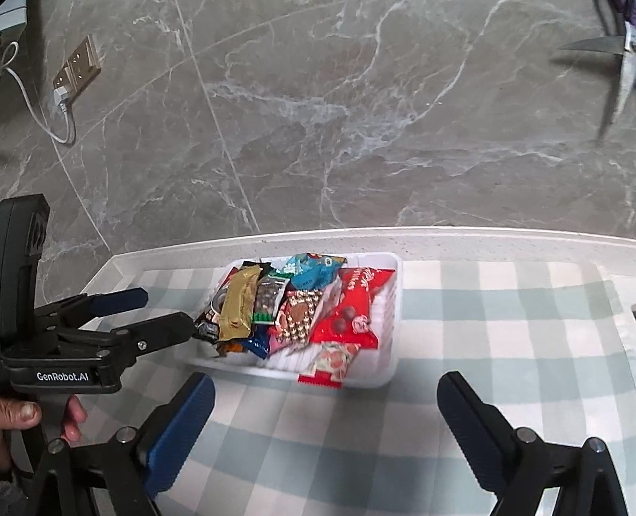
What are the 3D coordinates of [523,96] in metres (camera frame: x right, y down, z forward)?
(0.224, -0.190, 0.223)

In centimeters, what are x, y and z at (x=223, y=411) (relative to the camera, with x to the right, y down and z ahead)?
(-10.9, 17.0, 28.0)

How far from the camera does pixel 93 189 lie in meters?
0.48

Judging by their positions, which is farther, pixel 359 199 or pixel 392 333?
pixel 359 199

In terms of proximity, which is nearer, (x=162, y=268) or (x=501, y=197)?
(x=501, y=197)

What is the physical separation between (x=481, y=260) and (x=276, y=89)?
0.34 m

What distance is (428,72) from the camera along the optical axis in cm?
24.8

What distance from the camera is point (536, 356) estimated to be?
232 millimetres

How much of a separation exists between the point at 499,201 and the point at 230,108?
1.200 feet

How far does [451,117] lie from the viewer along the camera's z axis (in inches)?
10.73

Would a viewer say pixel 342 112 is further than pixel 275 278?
No

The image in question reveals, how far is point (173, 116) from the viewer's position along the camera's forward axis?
1.153 feet

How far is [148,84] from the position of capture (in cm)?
31.9

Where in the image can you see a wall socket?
(77, 64)

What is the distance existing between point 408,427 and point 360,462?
5.5cm

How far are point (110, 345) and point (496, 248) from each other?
41.4cm

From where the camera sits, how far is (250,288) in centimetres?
33.9

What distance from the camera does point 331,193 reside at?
0.38 meters
